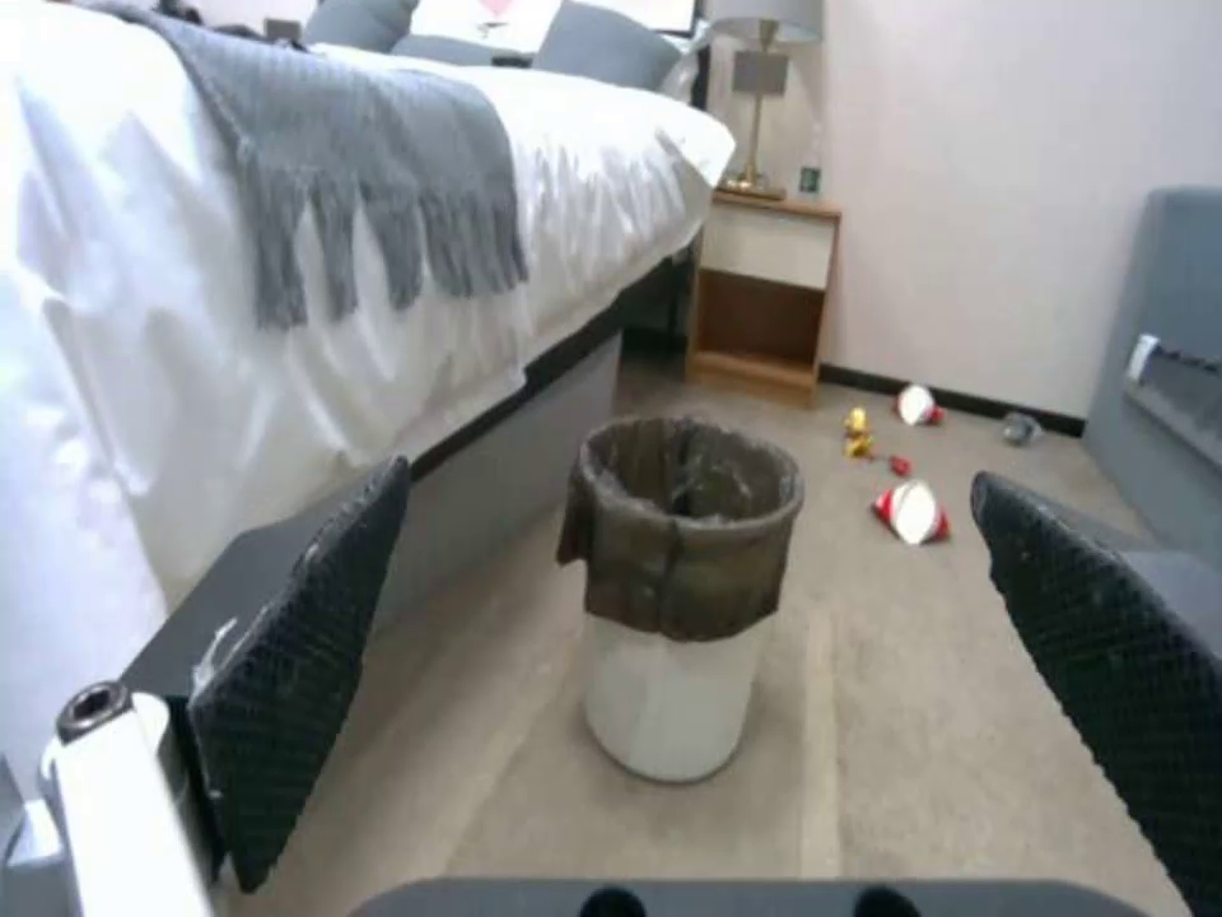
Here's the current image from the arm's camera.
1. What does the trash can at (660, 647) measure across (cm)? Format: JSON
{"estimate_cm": 19.0}
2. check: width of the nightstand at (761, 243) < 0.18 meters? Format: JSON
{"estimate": false}
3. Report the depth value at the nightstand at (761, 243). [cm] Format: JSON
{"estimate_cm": 170.2}
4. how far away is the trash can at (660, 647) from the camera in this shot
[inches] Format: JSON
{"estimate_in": 24.4}
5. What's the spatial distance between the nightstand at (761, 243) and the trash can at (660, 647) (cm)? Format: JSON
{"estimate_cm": 128.3}
